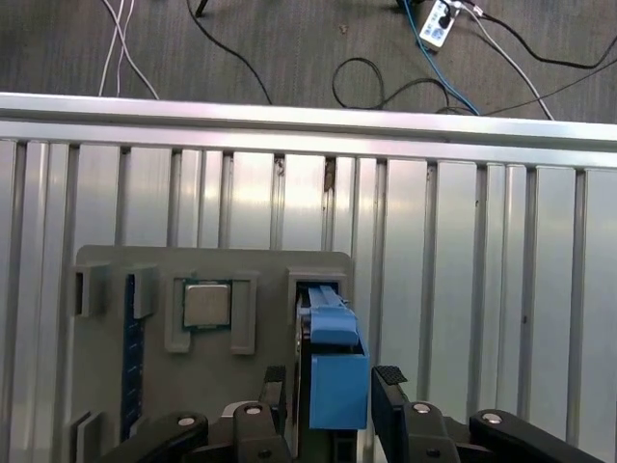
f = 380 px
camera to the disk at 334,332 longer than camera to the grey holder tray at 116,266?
No
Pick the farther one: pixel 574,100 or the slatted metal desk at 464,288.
The farther one is pixel 574,100.
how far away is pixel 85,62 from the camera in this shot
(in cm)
About 114.5 cm from the camera.
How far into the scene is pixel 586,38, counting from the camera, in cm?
Pixel 586,38 sits about 117.7 cm away.
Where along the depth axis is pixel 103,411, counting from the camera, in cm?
About 28.1 cm.
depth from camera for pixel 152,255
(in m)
It's about 0.285 m away.
